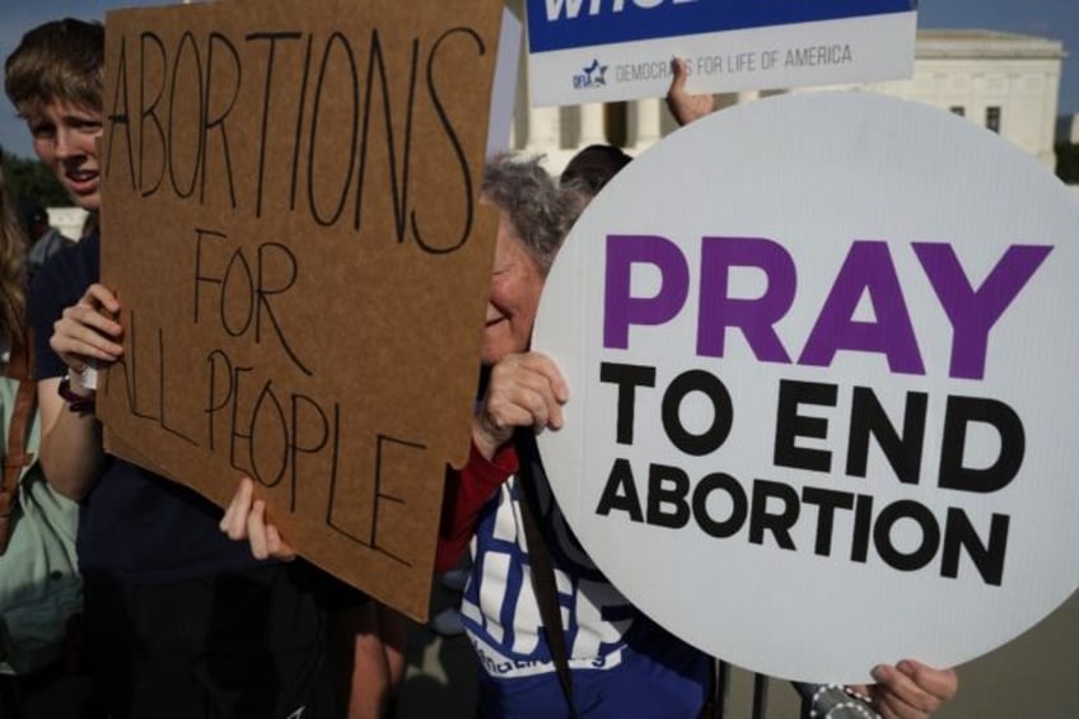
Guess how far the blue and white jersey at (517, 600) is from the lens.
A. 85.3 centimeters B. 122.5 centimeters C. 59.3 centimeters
B. 122.5 centimeters
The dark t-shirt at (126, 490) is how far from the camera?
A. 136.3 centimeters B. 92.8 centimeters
A. 136.3 centimeters
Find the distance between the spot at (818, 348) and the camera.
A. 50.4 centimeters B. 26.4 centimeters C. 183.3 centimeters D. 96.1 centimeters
D. 96.1 centimeters
